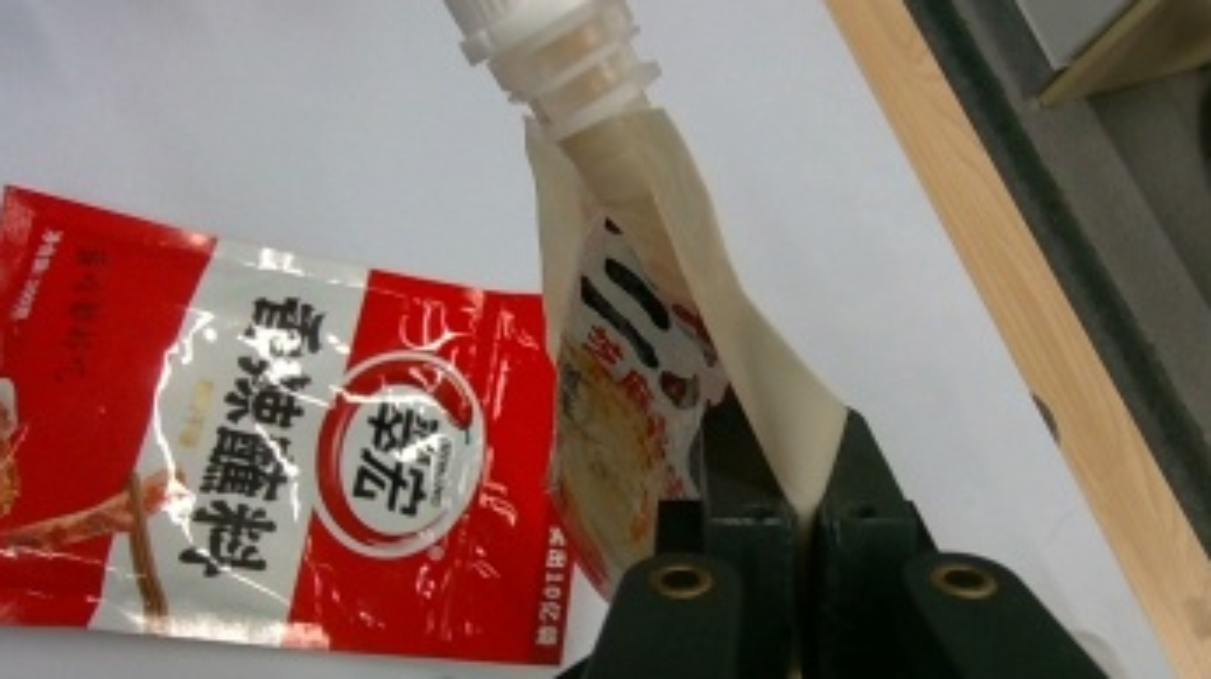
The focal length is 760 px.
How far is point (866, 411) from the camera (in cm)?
39.2
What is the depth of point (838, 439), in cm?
9.2
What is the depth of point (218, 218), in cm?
31.4
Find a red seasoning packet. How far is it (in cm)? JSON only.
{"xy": [260, 414], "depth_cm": 29.0}
